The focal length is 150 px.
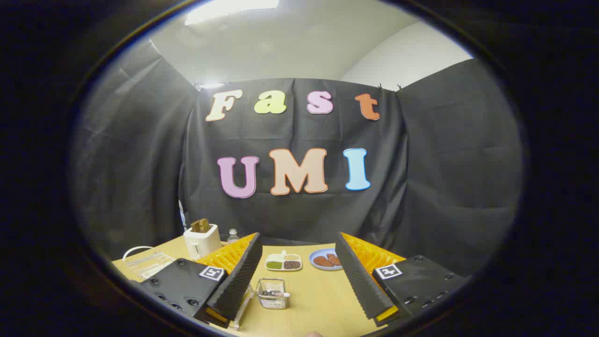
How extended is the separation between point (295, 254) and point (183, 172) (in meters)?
1.07

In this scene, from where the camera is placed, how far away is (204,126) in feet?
3.30

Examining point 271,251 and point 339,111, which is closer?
point 271,251

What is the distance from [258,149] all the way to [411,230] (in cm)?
131.5

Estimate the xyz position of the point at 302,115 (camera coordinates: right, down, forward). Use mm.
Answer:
(5, -501, 1069)

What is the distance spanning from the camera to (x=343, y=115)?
3.574 ft

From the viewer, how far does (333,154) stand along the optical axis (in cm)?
104.3

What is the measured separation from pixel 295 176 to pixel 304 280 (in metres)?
0.71

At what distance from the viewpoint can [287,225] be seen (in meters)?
0.96

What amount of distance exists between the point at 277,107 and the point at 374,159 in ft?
2.83

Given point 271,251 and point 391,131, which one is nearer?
point 271,251

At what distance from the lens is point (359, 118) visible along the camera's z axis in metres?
1.09

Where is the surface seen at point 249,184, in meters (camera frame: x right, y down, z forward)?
(-0.350, 0.075, 0.988)

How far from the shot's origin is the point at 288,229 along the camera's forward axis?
3.146 ft

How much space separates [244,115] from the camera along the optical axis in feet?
3.42

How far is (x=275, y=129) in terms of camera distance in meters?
1.05

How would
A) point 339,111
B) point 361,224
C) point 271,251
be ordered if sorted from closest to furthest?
point 271,251 < point 361,224 < point 339,111

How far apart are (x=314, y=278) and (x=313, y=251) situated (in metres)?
0.24

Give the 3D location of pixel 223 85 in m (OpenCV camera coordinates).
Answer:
(-0.736, -0.965, 1.072)

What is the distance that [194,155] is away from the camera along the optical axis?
0.97 m

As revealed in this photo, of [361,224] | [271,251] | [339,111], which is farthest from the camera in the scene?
[339,111]

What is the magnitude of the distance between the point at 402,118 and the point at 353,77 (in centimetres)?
161.5
